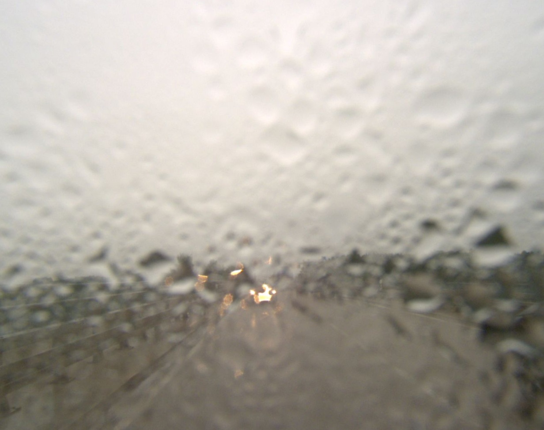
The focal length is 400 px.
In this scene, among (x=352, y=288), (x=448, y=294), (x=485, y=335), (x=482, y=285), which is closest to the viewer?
(x=485, y=335)

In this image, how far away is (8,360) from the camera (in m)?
4.17

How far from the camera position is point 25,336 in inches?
343

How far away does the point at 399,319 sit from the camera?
13032 mm

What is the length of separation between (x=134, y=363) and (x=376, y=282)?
23134 millimetres

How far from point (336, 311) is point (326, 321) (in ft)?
10.2

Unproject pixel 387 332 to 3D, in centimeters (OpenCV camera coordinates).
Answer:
(309, 310, 1046)

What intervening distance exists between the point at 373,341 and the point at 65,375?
660cm

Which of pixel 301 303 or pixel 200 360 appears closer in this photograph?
pixel 200 360

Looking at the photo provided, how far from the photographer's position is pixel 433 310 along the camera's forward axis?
50.0 ft

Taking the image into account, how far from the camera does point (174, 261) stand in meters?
59.0

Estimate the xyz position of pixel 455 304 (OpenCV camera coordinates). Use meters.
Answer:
(6.62, 3.24, 14.41)

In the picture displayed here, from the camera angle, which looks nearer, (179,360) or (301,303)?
(179,360)

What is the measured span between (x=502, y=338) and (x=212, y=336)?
7.17 meters

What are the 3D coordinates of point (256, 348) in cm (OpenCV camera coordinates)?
(-34, 292, 849)

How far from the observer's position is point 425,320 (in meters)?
12.7

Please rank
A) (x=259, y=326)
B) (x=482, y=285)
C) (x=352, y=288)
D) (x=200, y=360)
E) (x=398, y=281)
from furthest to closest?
(x=352, y=288), (x=398, y=281), (x=482, y=285), (x=259, y=326), (x=200, y=360)

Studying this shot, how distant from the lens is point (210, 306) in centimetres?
2099

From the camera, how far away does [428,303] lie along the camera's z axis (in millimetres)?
16946

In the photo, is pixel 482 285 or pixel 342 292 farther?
pixel 342 292

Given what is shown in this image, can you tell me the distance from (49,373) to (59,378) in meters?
0.14

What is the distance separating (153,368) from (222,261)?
72.6 metres

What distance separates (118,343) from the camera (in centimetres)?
688
